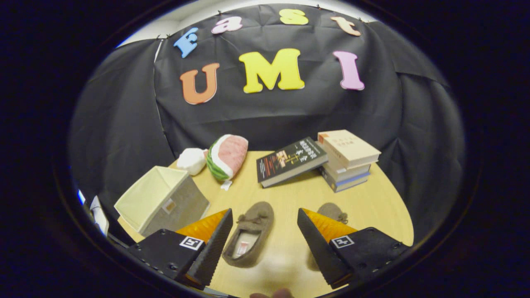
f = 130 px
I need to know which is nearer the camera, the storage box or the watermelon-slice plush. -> the storage box
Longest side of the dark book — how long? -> 25.8cm
